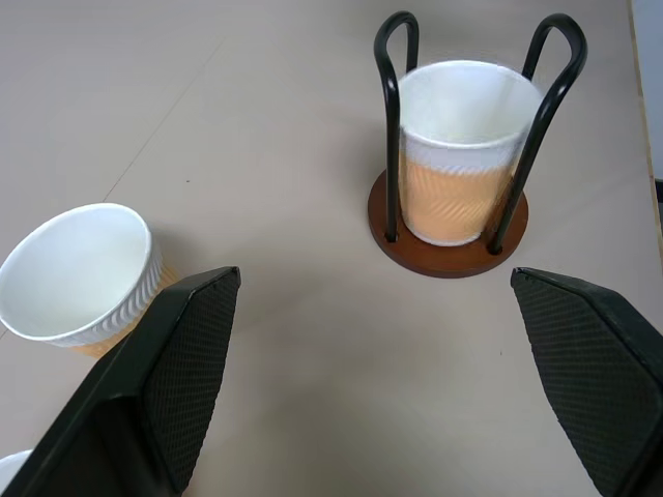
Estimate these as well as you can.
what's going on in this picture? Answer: a robot gripper's two black jaws are over a pale tabletop with some paper cups on it, one of them standing in a holder with a wooden base and black loops.
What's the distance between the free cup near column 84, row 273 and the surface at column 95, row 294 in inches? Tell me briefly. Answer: Close to 0.5 inches.
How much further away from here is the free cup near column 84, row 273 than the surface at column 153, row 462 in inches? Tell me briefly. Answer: The free cup near column 84, row 273 sits 6.2 inches further back.
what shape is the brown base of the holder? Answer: a round disc
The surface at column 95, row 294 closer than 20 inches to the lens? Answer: yes
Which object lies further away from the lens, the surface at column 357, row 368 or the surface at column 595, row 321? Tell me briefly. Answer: That would be the surface at column 357, row 368.
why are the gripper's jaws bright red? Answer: they aren't red, they're black.
